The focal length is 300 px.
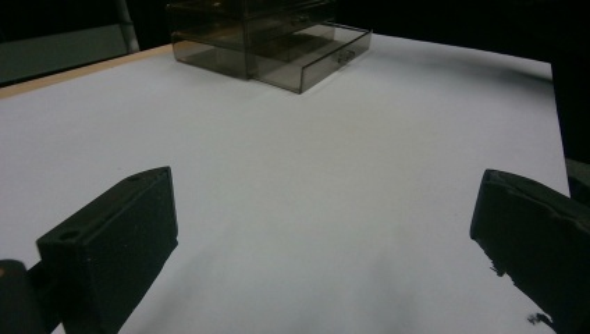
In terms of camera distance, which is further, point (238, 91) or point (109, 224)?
point (238, 91)

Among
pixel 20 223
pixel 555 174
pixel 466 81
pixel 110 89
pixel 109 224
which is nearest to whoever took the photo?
pixel 109 224

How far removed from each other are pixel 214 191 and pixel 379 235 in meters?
0.113

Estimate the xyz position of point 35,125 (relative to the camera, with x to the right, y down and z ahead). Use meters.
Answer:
(-0.238, -0.038, 0.275)

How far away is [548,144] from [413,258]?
0.208 meters

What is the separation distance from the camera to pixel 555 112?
32.8 cm

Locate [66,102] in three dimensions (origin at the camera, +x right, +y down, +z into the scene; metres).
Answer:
(-0.240, -0.068, 0.313)

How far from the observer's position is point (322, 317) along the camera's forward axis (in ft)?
0.463

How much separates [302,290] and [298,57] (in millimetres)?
366

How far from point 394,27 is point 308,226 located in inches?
22.04

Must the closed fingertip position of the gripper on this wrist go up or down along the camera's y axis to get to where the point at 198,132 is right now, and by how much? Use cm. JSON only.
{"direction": "up", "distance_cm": 3.8}

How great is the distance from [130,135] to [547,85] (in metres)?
0.495

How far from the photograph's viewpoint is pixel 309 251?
17.1cm

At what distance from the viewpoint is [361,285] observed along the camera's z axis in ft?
0.507

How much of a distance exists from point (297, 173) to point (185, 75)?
23.9 centimetres

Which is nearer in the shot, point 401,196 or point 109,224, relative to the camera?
point 109,224

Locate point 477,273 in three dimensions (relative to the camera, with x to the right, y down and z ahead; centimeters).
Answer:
(9.9, 5.7, 16.2)

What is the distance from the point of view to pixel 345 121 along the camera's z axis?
0.966 feet

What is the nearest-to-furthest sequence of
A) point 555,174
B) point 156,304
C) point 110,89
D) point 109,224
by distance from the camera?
point 109,224 → point 156,304 → point 555,174 → point 110,89

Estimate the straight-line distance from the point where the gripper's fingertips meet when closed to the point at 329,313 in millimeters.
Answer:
69

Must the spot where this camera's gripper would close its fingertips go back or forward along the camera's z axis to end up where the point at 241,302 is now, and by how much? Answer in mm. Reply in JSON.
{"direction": "forward", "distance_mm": 32}

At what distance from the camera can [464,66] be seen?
0.443 meters

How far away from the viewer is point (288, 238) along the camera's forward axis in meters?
0.178

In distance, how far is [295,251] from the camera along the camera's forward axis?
0.560 feet

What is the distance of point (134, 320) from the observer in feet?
0.450

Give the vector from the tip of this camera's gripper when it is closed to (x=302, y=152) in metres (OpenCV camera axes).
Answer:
(-0.003, -0.020, 0.138)

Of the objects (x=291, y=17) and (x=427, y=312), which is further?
(x=291, y=17)
